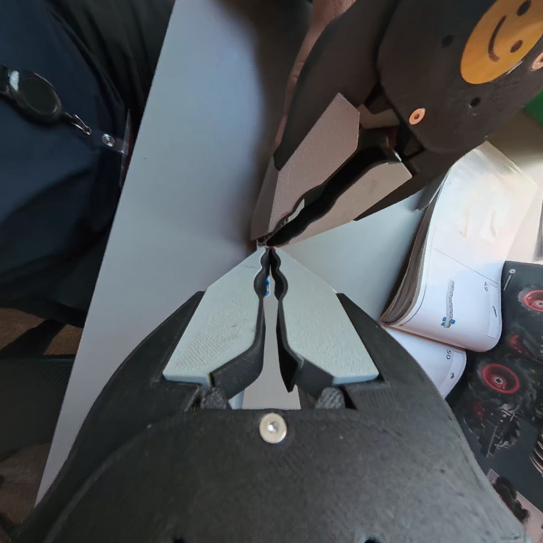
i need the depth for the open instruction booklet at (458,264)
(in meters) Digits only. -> 0.219
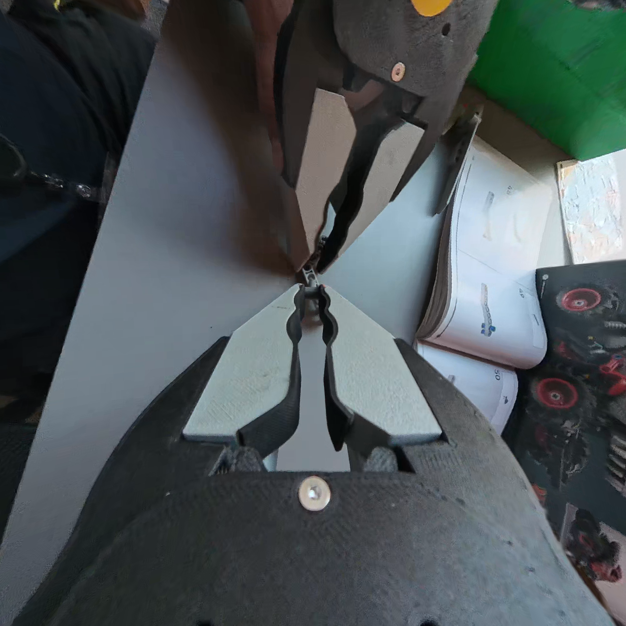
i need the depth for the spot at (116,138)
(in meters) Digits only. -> 0.287
